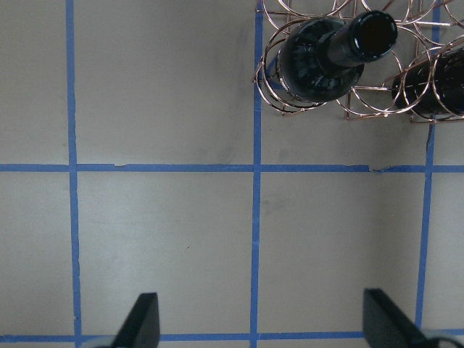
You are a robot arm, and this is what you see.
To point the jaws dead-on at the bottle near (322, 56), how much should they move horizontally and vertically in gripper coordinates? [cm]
right: 5.3 / up: 13.6
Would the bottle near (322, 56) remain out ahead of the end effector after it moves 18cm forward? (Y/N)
N
